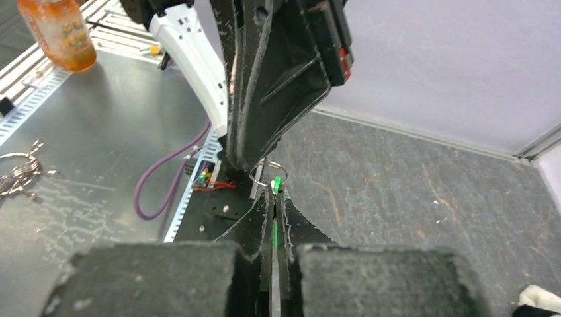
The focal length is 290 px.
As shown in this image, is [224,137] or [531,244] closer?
[224,137]

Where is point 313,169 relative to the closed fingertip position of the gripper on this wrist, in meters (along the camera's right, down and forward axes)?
(0.075, 0.004, 0.458)

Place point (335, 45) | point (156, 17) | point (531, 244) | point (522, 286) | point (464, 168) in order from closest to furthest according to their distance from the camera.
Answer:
point (335, 45) → point (156, 17) → point (522, 286) → point (531, 244) → point (464, 168)

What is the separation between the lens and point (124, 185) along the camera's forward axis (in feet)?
1.65

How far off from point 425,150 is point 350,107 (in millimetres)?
221

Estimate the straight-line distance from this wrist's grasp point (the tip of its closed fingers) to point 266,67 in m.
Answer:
0.07

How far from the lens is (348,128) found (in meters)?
0.70

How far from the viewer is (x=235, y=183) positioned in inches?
21.17

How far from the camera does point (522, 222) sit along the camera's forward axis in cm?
62.6

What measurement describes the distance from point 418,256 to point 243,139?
125 mm

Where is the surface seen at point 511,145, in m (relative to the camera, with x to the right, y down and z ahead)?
(0.650, -0.039, 0.794)

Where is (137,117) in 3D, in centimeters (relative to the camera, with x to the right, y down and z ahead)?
(-29.7, -8.9, 59.6)

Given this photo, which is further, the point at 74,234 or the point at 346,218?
the point at 346,218

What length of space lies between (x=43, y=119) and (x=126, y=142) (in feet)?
0.55

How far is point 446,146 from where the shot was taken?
72.6 cm

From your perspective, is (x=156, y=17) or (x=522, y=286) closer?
(x=156, y=17)

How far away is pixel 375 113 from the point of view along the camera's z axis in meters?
0.79

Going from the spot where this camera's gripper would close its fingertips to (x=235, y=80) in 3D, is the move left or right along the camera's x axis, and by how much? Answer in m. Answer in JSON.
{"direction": "left", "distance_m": 0.023}

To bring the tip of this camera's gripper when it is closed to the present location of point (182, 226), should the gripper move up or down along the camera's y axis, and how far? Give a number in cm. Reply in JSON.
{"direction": "down", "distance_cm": 9.7}

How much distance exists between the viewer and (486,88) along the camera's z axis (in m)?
0.67

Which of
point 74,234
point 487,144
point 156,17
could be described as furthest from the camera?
point 487,144

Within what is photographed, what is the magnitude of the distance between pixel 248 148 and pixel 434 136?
73.8 cm

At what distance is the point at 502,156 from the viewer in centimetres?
75.2

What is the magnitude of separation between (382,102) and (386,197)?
11.17 inches

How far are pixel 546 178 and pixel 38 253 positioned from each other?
1086 mm

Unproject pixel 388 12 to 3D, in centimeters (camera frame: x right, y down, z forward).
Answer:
(22.2, -30.1, 58.0)

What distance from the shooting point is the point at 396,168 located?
65.2cm
